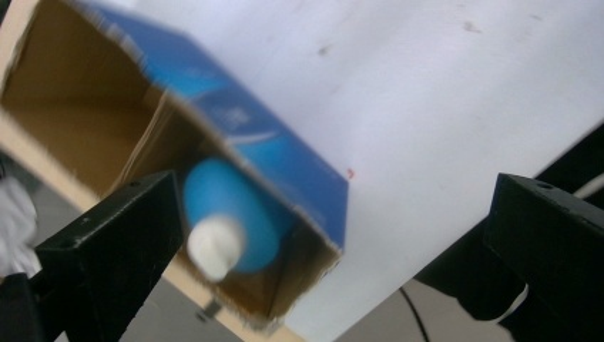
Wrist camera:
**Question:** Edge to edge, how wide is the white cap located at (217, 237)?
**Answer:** around 3.2 cm

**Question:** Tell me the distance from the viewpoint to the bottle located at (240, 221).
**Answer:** around 19.1 cm

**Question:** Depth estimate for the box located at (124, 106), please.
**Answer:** around 34.0 cm

